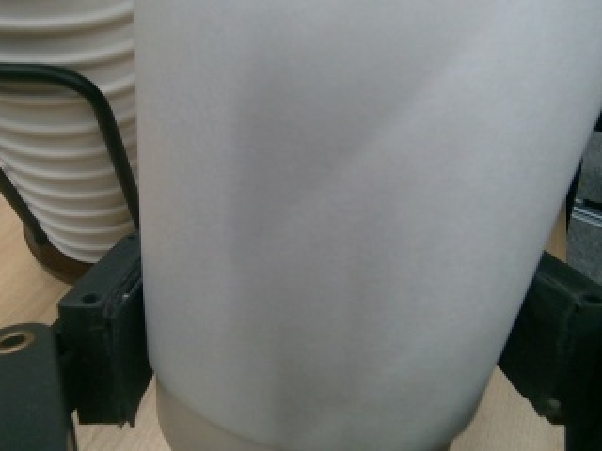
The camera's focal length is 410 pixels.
The z-distance from the camera to the point at (444, 318) is 5.7 cm.
The picture puts the point at (510, 365) at a depth of 8.2 cm.
The point at (85, 200) appears at a camera distance of 17.9 cm.
The estimated distance from the point at (78, 32) to the point at (175, 166) is 11.1 cm.
Of the point at (78, 32) and the point at (465, 104), the camera is closer to the point at (465, 104).
The z-distance from the camera to the point at (175, 166) is 5.4 cm.
